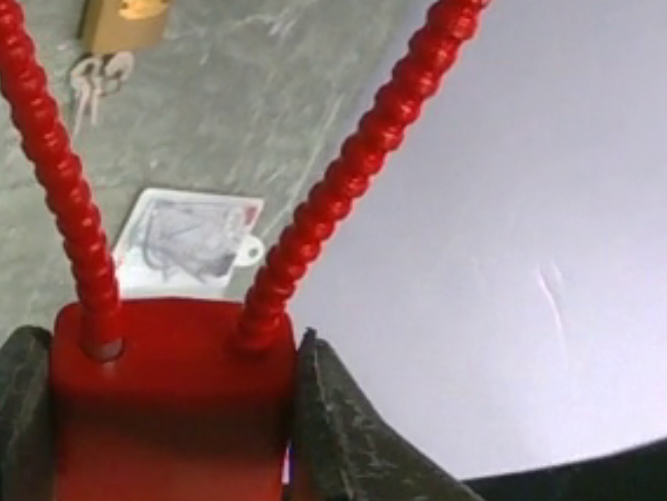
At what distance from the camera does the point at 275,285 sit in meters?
0.13

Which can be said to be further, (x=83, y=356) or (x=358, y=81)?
(x=358, y=81)

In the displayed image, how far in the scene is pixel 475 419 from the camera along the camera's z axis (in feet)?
2.75

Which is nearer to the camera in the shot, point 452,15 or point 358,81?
point 452,15

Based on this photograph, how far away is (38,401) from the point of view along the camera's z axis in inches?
4.48

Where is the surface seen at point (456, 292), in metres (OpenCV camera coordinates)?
(0.099, 0.034, 0.852)

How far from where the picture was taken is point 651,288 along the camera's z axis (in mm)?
806

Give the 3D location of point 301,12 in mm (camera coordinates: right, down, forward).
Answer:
(-22, -155, 662)

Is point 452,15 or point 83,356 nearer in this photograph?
point 452,15

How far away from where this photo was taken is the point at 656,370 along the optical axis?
80.1 centimetres

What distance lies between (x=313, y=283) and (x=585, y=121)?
261 millimetres

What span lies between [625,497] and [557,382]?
64.2 cm

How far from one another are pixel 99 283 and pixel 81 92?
39.1 cm

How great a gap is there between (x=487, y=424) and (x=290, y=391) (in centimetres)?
72.4

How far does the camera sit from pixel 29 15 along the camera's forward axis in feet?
1.43

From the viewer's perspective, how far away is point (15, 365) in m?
0.12

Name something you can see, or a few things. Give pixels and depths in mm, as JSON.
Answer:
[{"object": "small red padlock", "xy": [167, 419], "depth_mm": 131}]

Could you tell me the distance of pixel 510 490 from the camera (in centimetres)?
19.2
